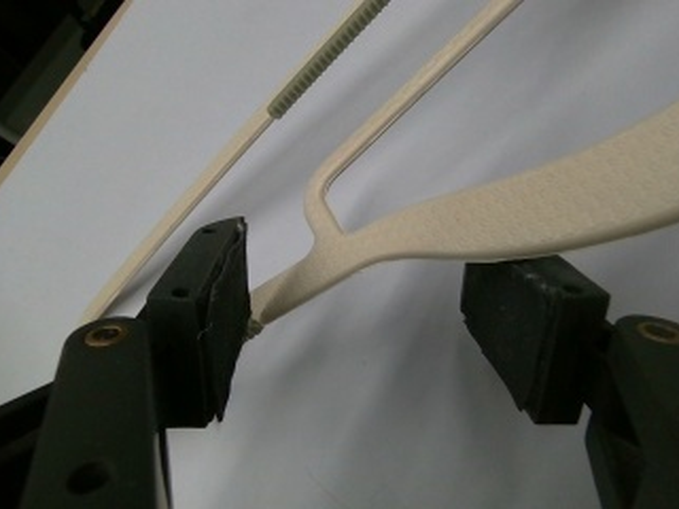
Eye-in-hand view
(1) Is the surface at <236, 181> or is the surface at <317, 414> the farther one from the camera?
Solution: I think the surface at <236, 181>.
(2) Depth-wise, the surface at <136, 459> or the surface at <559, 51>: which comes first?
Solution: Closer: the surface at <136, 459>
(3) Depth check: is the surface at <88, 200> in front of the surface at <302, 189> from the camera's point of view? True or false?
Solution: False.
(4) From the camera, how far is the surface at <372, 367> in centimeters?
Solution: I'd say 12.8 cm.
